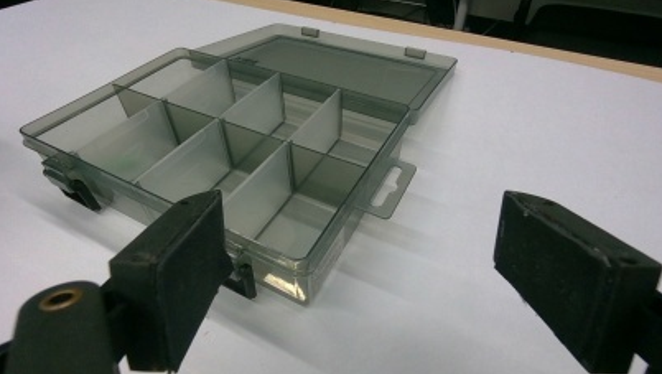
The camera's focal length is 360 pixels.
[INFO] pixel (313,145) camera depth: 23 centimeters
[INFO] pixel (557,45) depth: 88 centimeters
[INFO] larger camera distance pixel (529,284) or pixel (25,318): pixel (529,284)
[INFO] pixel (249,48) compared to pixel (409,307), nearer: pixel (409,307)
[INFO] pixel (559,99) observed depth: 30 centimeters
[INFO] Euclidean pixel (25,318)–pixel (249,48): 35 centimeters
